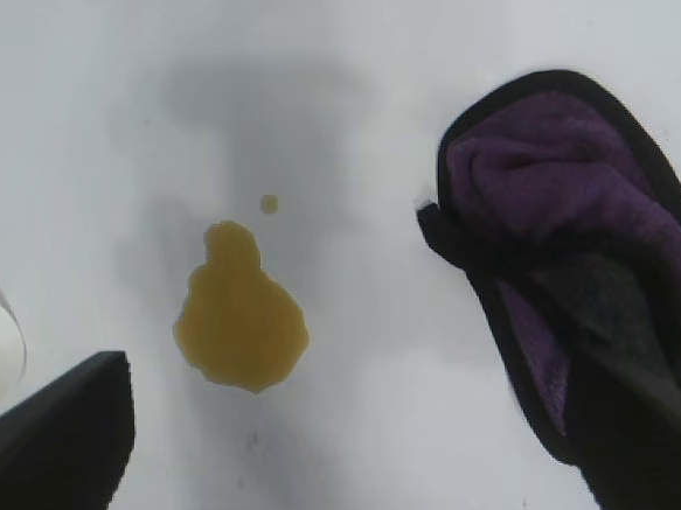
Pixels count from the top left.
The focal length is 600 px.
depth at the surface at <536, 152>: 21.2 cm
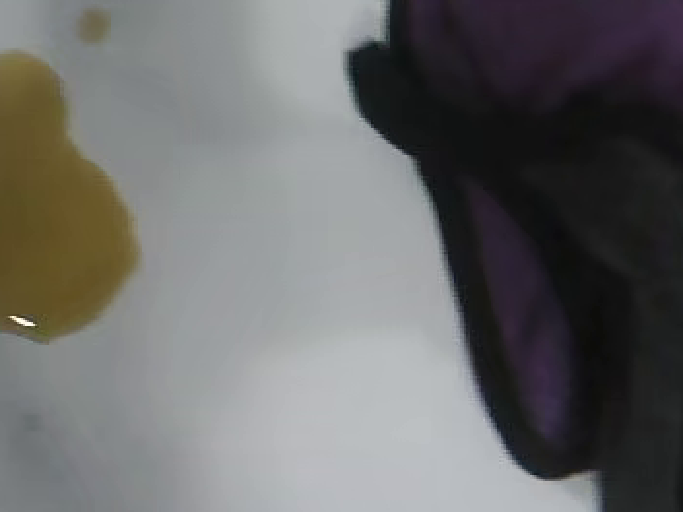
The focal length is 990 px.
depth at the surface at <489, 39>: 20.2 cm
